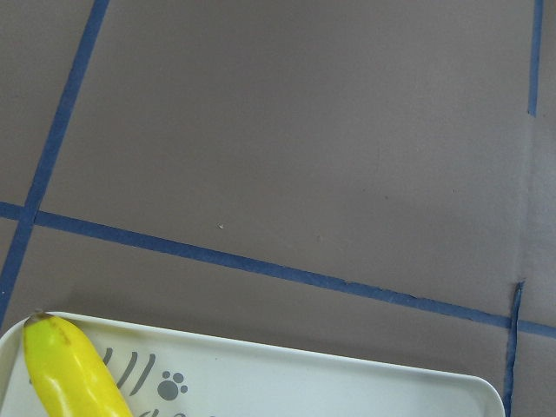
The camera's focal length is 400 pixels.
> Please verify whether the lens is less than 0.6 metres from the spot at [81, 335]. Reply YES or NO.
YES
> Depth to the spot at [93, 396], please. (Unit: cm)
Roughly 24 centimetres
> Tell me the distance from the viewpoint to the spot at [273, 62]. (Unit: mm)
Roughly 336 millimetres
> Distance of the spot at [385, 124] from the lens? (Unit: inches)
Roughly 14 inches
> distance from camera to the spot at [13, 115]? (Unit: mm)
Roughly 279 millimetres
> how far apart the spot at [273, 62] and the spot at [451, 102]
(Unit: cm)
Roughly 17 centimetres
